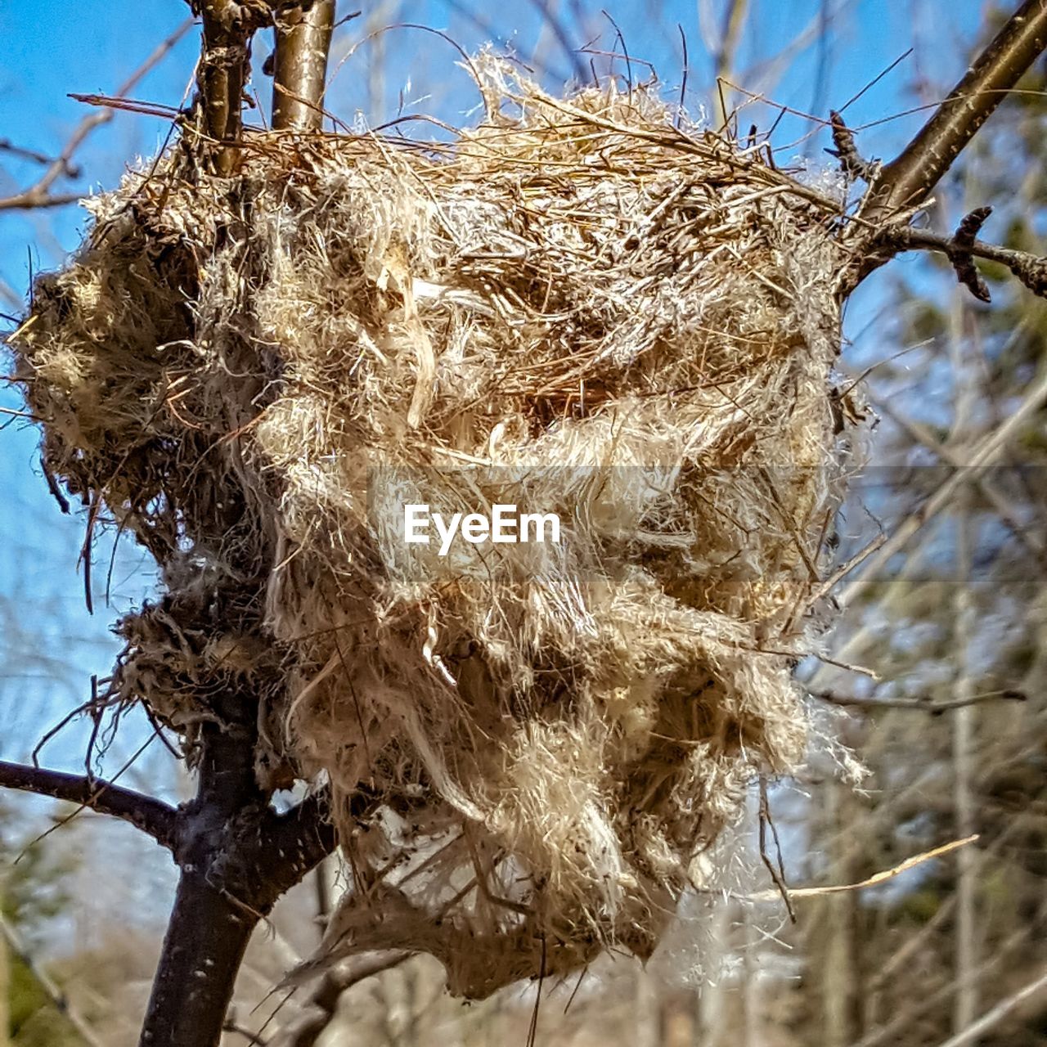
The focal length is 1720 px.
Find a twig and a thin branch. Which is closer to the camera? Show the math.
Twig: at (870, 879), depth ≈ 22.4 cm
Thin branch: at (917, 702), depth ≈ 27.5 cm
Comparison: 22.4 < 27.5
Closer: twig
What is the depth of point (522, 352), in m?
0.22
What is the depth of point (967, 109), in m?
0.26
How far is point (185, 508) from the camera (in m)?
0.25
